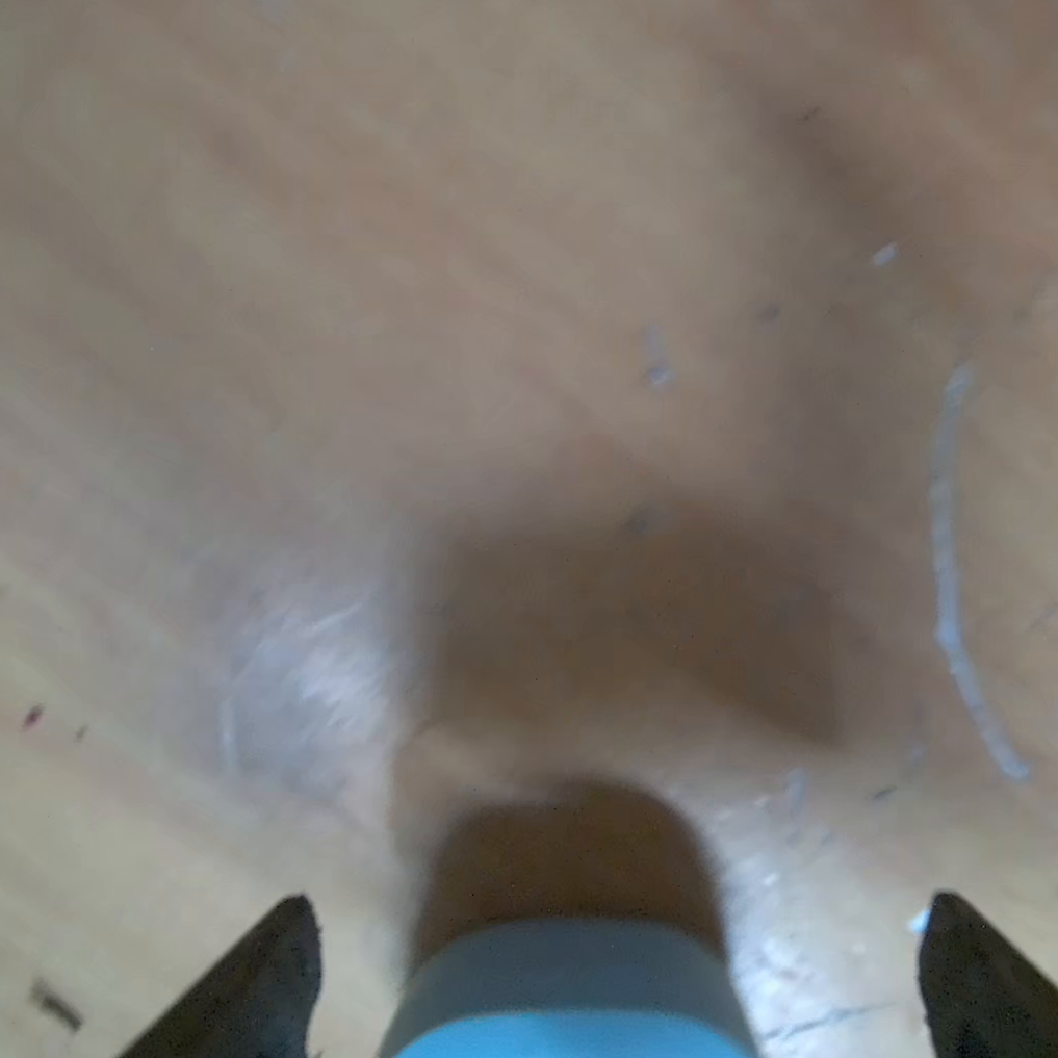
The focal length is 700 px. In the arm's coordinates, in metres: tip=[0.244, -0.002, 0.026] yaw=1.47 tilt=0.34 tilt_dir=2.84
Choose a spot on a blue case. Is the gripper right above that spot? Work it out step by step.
Blue case: pixel (561, 1047)
Going straight down, the gripper lands at: (595, 839)
Gap right in the image ≈ -0.007 m
Gap up in the image ≈ -0.014 m
Image right, in the arm's axes = (cos(yaw), sin(yaw)) = (cos(1.47), sin(1.47)) = (0.101, 0.995)
Image up, in the arm's axes = (-sin(yaw), cos(yaw)) = (-0.995, 0.101)
Move = gap right * image right + gap up * image up = -0.007 * (0.101, 0.995) + (-0.014) * (-0.995, 0.101) = (0.013, -0.008) m
Target = tip + move = (0.244, -0.002) + (0.013, -0.008) = (0.257, -0.010) m
Length of the move = sqrt(0.013^2 + (-0.008)^2) = 0.015 m
Lined up (within 0.02 m)? 0.015 < 0.02, so yes
